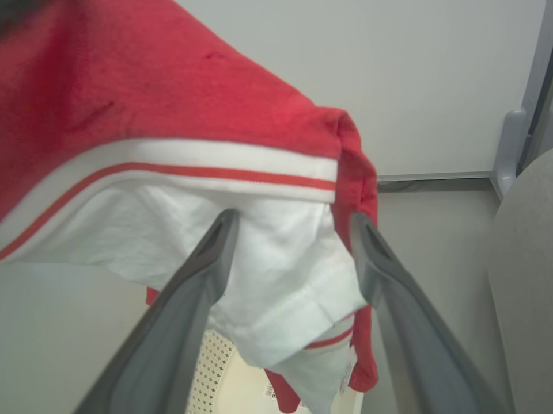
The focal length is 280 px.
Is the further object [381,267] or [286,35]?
[286,35]

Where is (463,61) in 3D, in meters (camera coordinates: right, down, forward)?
(0.360, -0.283, 0.507)

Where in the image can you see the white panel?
(275, 253)

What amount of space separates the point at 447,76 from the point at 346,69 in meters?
0.204

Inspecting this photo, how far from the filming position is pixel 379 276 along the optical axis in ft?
0.247

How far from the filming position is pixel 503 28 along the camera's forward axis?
1.484 feet

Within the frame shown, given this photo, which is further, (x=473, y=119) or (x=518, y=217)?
(x=473, y=119)

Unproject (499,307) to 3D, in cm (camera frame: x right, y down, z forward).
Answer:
(31.3, 14.3, 36.8)

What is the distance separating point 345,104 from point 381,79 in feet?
0.299

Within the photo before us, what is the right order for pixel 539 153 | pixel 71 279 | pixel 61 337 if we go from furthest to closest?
pixel 71 279 > pixel 61 337 > pixel 539 153

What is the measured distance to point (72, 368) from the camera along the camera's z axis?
66.2 centimetres

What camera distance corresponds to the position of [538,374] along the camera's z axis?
253 mm

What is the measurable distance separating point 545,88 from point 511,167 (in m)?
0.186

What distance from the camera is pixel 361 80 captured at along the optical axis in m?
0.588

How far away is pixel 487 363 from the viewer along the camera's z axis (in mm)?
436

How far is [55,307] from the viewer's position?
0.827m

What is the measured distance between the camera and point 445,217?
68.0 centimetres

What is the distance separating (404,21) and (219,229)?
590 millimetres
